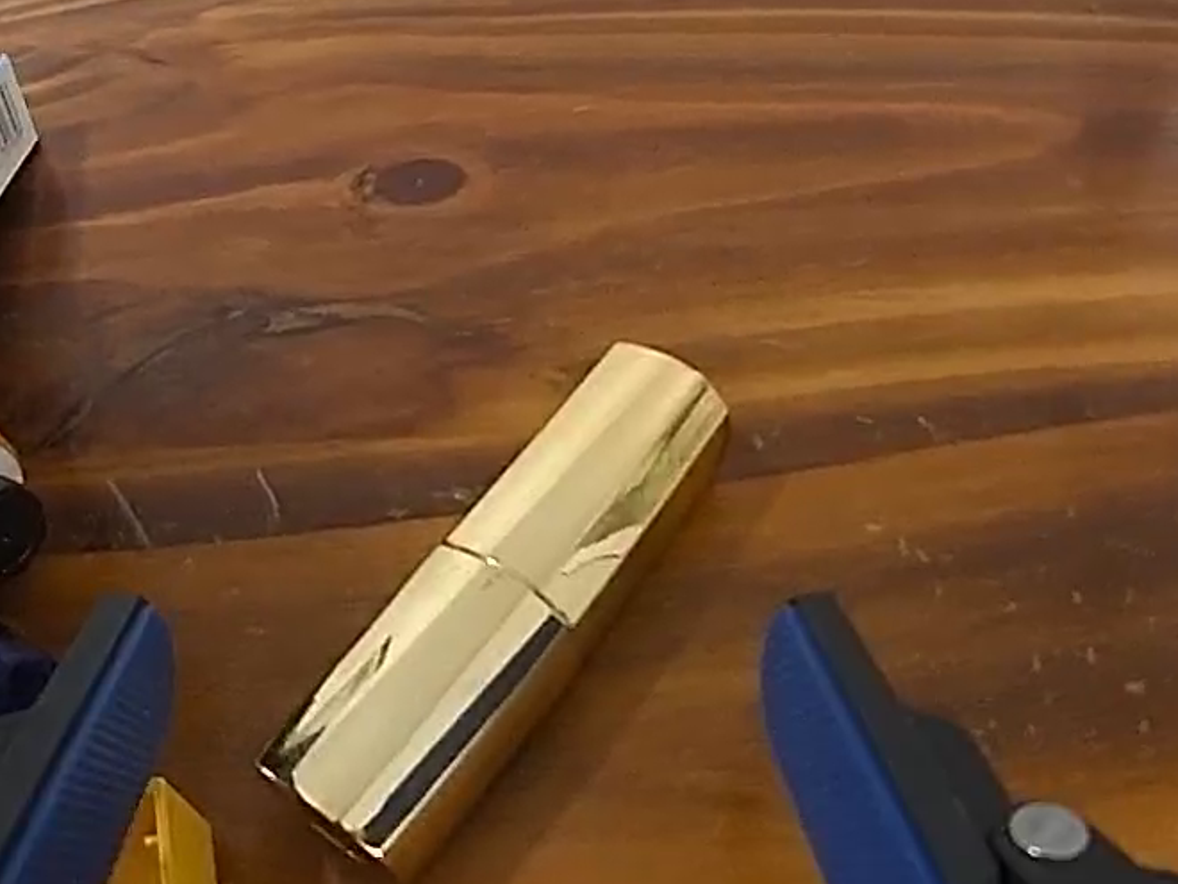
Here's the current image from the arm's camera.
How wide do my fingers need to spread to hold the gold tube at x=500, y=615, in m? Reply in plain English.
About 0.024m across.
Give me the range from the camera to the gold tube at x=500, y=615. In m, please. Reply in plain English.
Estimated at 0.134m.
